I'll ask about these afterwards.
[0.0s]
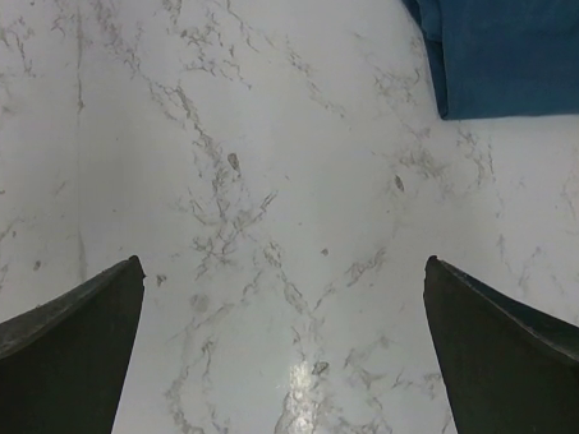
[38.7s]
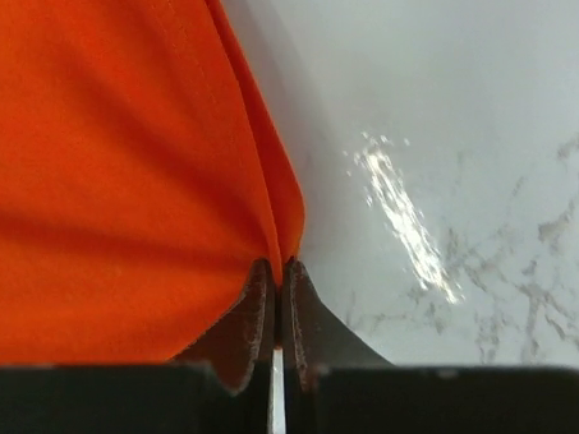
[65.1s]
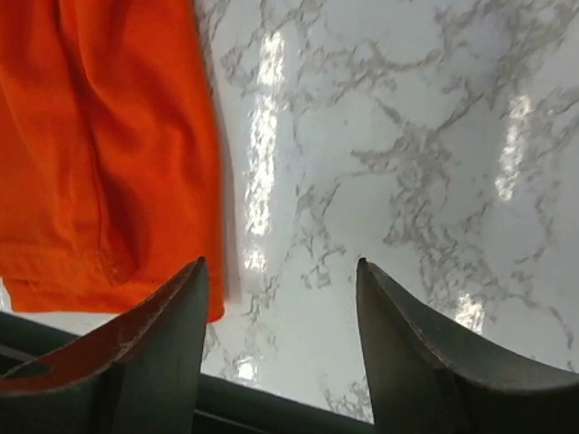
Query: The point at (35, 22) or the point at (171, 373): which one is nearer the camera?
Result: The point at (171, 373)
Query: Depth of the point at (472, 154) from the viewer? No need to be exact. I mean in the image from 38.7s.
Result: 15 centimetres
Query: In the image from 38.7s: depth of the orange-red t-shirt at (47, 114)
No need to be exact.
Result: 14 centimetres
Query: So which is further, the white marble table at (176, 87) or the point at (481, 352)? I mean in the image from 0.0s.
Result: The white marble table at (176, 87)
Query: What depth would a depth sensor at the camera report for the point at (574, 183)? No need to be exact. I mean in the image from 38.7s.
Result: 15 centimetres
